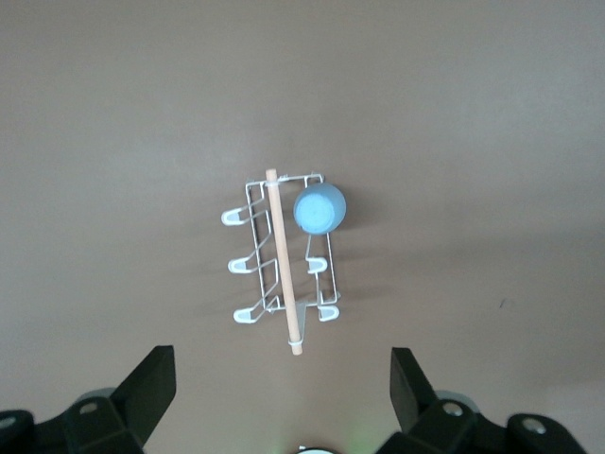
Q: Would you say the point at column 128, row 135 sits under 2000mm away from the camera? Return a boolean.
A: true
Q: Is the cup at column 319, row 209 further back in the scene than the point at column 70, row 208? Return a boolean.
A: false
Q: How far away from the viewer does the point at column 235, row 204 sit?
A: Maybe 651mm.
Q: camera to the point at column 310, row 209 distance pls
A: About 483mm.
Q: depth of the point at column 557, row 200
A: Maybe 629mm.
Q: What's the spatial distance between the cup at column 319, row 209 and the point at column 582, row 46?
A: The distance is about 522mm.
